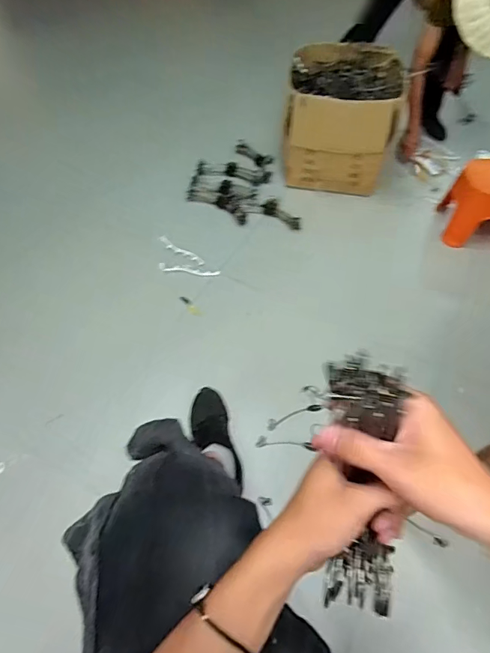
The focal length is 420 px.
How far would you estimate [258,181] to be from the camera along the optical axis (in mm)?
1690

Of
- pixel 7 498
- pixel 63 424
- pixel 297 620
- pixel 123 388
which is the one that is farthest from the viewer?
pixel 123 388

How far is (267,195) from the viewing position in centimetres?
163.0

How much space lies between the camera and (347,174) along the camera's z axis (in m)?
1.580

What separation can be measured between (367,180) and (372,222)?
156 millimetres

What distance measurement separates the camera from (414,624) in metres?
0.879

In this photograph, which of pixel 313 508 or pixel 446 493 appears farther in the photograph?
pixel 313 508

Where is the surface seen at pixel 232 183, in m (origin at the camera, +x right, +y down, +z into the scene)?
(-0.050, -0.574, 1.677)

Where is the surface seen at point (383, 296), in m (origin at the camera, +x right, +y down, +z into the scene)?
(0.542, -0.116, 1.627)

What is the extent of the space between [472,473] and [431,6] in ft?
5.709

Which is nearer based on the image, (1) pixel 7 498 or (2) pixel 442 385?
(1) pixel 7 498

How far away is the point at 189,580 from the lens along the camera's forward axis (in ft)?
1.109

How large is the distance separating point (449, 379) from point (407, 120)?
1049 millimetres

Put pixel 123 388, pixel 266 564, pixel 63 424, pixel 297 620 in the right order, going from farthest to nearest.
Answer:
1. pixel 123 388
2. pixel 63 424
3. pixel 297 620
4. pixel 266 564

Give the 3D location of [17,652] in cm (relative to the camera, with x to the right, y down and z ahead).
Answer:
(-59.4, 85.2, 108.9)

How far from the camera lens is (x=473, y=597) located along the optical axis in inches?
34.53

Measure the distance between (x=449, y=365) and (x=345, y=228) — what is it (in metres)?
0.656

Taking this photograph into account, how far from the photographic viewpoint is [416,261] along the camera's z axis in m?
1.618

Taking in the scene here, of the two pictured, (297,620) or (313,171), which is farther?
(313,171)

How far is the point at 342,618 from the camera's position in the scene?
886 millimetres

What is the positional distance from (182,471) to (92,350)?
0.971 m

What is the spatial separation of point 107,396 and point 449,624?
1037mm

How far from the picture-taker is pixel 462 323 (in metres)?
1.573
